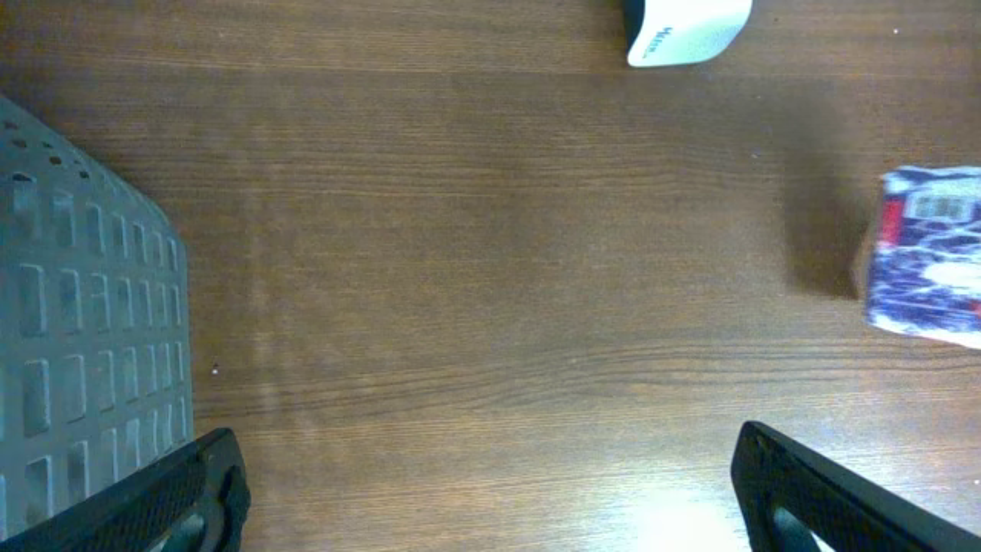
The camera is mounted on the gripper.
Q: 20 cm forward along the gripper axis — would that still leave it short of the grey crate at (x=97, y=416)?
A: no
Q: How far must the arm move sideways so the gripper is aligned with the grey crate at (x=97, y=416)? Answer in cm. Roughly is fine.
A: Around 18 cm to the left.
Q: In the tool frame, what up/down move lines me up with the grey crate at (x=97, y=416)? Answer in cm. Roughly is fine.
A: You'd move 9 cm down.
